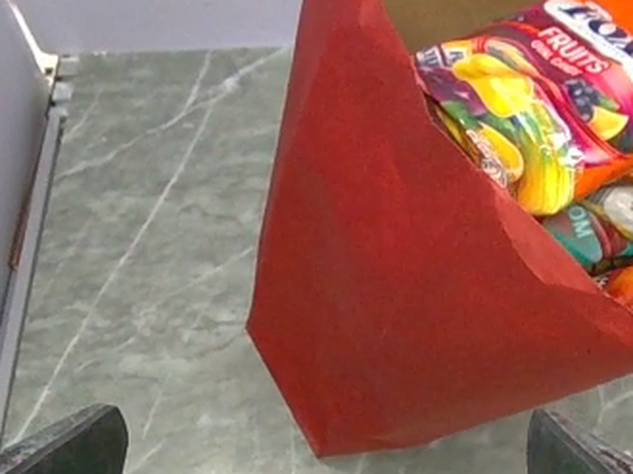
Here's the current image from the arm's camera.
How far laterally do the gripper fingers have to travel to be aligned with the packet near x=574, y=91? Right 9.9 cm.
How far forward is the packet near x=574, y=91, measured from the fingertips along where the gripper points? ~23.3 cm.
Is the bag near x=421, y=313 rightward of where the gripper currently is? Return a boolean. True
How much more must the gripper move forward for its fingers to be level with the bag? ~13.5 cm.
